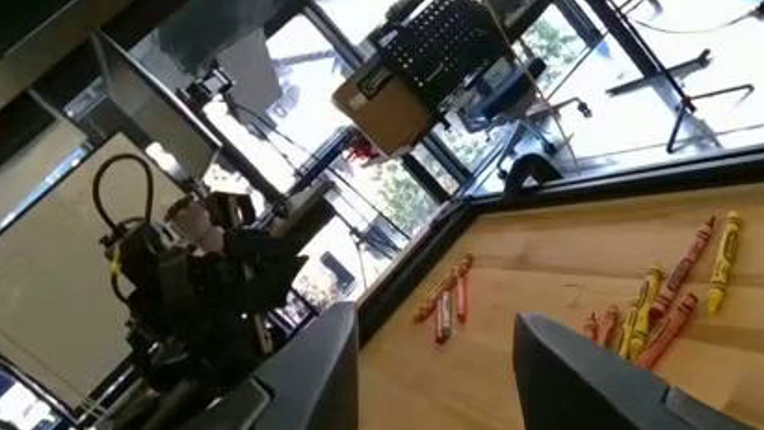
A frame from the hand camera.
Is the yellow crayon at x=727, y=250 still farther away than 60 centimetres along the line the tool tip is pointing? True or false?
False.
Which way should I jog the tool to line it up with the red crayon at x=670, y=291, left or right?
Right.
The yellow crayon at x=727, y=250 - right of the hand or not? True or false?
True.
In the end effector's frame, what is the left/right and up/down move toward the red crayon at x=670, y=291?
Right 17.5 centimetres, down 12.7 centimetres.
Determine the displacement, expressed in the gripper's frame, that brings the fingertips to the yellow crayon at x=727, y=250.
Right 20.7 centimetres, down 9.6 centimetres, forward 26.9 centimetres.
